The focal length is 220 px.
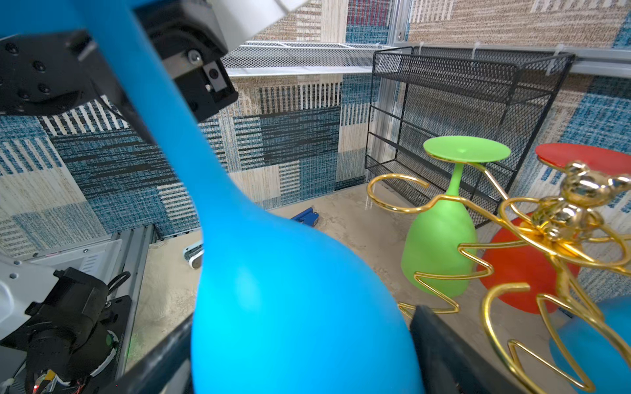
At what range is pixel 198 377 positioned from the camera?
0.205 feet

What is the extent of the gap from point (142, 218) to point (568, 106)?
0.931 metres

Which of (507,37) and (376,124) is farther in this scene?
(376,124)

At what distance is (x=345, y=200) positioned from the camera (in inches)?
27.47

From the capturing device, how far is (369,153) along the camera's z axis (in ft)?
2.689

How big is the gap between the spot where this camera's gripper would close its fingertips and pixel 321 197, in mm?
618

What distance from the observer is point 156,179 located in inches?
22.11

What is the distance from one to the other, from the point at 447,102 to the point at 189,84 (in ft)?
1.988

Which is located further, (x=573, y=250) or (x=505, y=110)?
(x=505, y=110)

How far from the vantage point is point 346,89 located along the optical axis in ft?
2.170

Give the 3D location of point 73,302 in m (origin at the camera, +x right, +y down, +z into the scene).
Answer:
(-0.297, 0.126, 0.276)

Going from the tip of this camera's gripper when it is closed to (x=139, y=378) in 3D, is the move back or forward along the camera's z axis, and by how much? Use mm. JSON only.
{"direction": "back", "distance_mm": 35}

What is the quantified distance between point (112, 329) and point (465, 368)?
1.721 feet

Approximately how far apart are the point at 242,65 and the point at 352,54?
29.3 cm

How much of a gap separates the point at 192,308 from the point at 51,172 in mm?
411

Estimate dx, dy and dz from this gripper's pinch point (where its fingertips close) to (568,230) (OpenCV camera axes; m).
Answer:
(0.168, -0.029, 0.050)

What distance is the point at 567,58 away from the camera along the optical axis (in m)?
0.329

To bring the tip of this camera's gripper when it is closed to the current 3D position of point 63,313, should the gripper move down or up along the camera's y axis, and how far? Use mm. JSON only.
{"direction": "down", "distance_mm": 82}

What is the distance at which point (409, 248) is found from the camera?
0.285 meters

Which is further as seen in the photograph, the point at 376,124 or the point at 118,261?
the point at 376,124

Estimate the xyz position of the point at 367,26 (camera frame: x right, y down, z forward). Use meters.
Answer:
(0.152, -0.429, 0.605)

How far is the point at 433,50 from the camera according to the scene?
0.522 meters

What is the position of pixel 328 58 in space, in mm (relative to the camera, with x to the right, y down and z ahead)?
(42, -328, 570)

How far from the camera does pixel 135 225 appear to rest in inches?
23.31

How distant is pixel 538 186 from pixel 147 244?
868mm

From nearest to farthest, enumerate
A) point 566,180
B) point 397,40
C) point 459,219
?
1. point 566,180
2. point 459,219
3. point 397,40

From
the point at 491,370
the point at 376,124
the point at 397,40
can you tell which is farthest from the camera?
the point at 376,124
